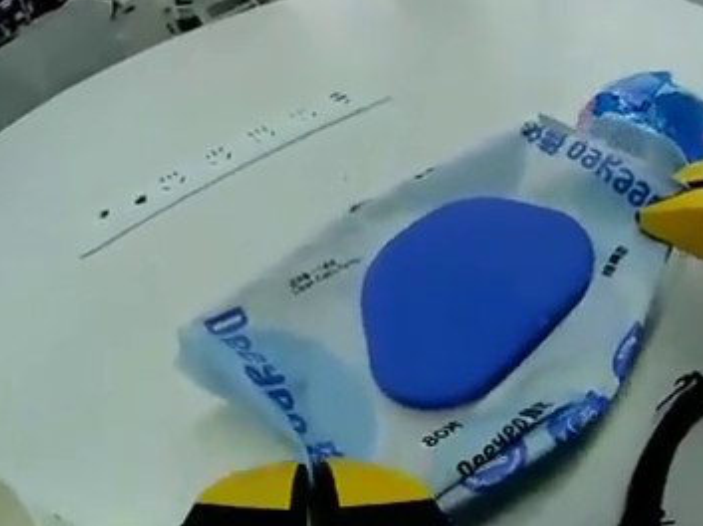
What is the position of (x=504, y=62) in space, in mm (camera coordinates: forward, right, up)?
(410, 173, 221)

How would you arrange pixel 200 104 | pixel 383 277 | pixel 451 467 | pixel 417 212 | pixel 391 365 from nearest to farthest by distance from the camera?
pixel 451 467 → pixel 391 365 → pixel 383 277 → pixel 417 212 → pixel 200 104

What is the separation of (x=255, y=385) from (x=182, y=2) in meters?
3.031

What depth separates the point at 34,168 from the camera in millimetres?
405

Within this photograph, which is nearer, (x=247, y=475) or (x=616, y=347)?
(x=247, y=475)

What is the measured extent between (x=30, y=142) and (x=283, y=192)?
1.632ft

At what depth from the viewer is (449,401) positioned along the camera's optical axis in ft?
0.431

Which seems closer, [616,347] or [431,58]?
[616,347]

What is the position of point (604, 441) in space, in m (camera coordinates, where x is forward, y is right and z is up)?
(0.143, 0.108, -0.074)

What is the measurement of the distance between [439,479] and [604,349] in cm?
8.0

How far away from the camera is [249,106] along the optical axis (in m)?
0.389

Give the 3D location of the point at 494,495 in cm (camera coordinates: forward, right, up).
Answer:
(13.8, 5.7, -8.8)

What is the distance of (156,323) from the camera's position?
0.215m

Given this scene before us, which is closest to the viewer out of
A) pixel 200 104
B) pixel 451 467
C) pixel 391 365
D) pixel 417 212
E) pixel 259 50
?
pixel 451 467

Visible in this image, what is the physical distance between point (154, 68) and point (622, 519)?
0.751 m

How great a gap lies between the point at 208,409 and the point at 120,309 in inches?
3.79

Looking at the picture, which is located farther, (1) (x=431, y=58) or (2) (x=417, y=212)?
(1) (x=431, y=58)

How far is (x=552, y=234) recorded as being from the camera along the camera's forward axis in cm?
16.8

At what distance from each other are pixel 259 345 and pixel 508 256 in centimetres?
10.1

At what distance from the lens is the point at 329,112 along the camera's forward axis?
0.355 metres

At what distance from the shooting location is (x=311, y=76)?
0.423 m

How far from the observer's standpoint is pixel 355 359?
0.145 meters

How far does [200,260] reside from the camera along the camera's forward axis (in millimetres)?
246
